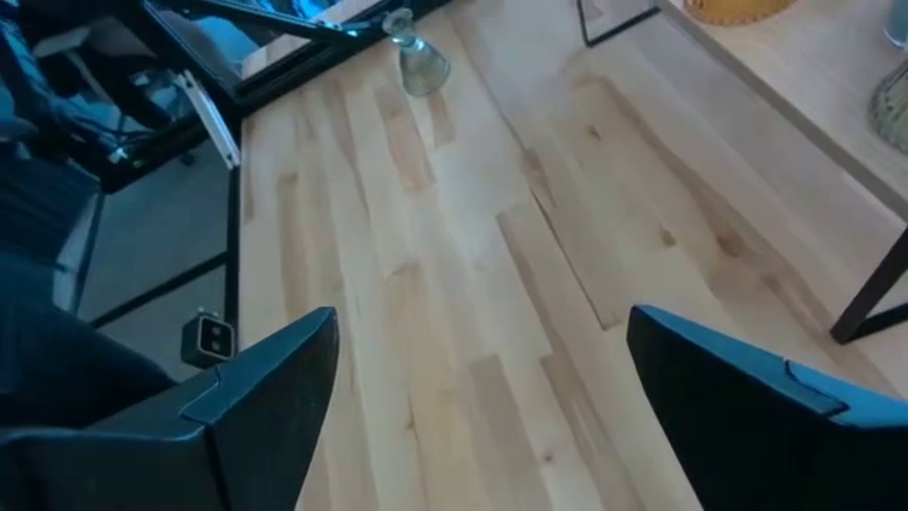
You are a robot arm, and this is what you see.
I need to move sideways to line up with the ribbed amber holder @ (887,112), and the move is twenty centimetres to the right.
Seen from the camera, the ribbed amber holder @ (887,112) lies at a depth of twenty-two centimetres.
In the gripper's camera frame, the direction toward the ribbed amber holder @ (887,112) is up.
